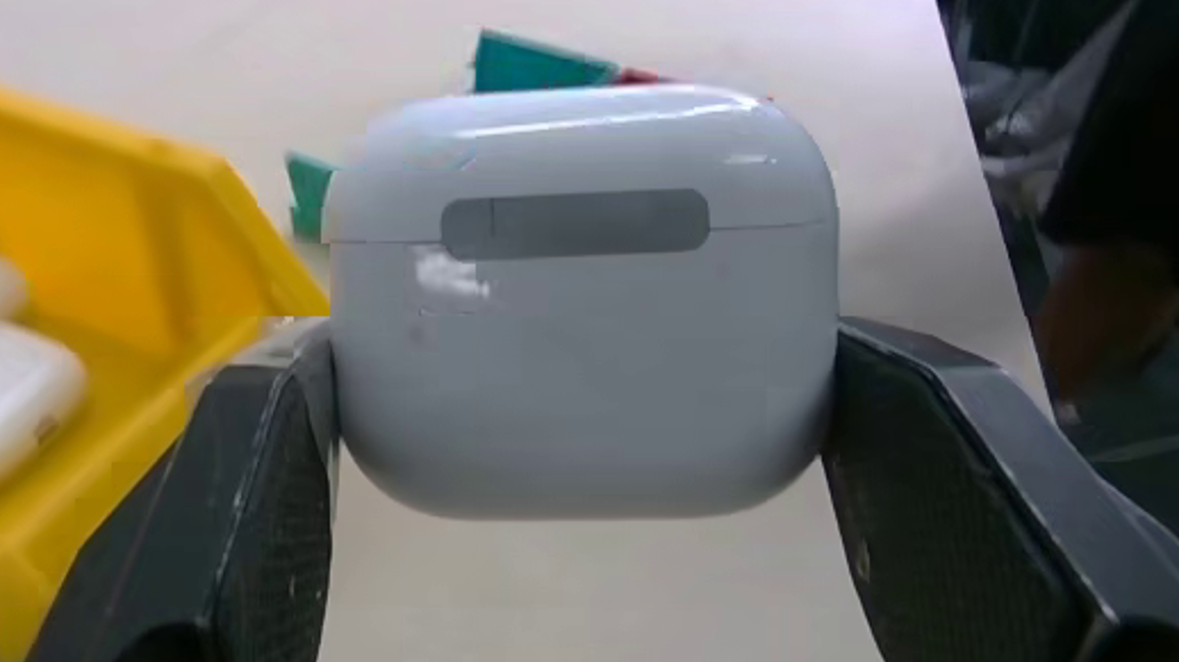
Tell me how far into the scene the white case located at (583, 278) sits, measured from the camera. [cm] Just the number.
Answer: 8.9
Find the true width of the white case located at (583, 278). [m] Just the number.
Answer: 0.051
